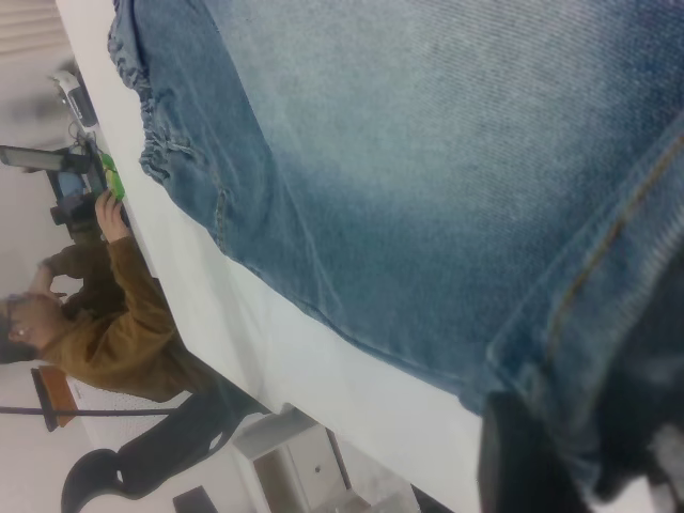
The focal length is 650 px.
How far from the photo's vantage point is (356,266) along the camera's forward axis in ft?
0.927

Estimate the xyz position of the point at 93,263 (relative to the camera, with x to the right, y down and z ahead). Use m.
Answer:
(-0.639, 0.001, 1.719)

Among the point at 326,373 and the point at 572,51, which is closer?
the point at 572,51

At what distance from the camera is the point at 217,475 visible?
7.760 ft

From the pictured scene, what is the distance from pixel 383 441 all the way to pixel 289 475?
6.711 feet

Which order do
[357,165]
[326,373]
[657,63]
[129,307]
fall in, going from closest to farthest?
[657,63] < [357,165] < [326,373] < [129,307]

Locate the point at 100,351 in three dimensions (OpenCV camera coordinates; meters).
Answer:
(-0.580, 0.217, 1.609)

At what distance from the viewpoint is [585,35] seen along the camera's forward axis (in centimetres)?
15.3

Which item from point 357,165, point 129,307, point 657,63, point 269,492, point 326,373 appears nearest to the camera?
point 657,63

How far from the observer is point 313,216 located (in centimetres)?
29.5

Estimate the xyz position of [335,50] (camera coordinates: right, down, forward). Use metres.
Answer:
(-0.001, -0.077, 0.236)

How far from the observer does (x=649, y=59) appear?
0.142 m

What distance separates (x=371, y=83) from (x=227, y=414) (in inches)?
58.31

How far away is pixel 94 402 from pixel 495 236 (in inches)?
76.95

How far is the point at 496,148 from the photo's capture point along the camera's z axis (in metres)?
0.186

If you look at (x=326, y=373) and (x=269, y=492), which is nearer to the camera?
(x=326, y=373)

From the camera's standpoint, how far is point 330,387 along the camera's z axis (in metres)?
0.384

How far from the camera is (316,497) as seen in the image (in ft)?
7.607

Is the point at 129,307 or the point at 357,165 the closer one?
the point at 357,165

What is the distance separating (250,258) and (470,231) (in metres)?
0.192

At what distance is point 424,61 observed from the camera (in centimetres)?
19.9

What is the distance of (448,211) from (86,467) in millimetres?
1722
